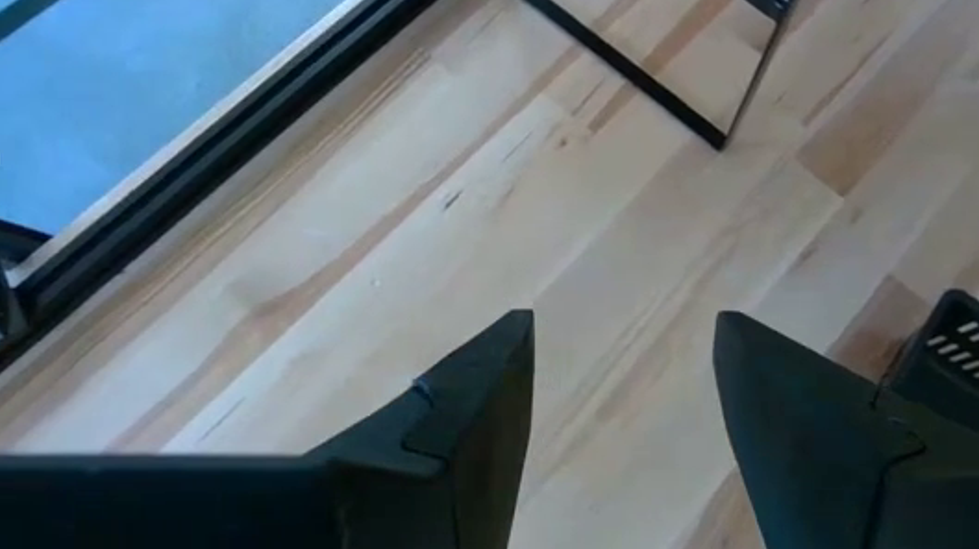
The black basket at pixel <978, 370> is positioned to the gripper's right.
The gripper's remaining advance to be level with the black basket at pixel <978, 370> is seven inches.
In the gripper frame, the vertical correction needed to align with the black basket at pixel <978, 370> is four inches down.
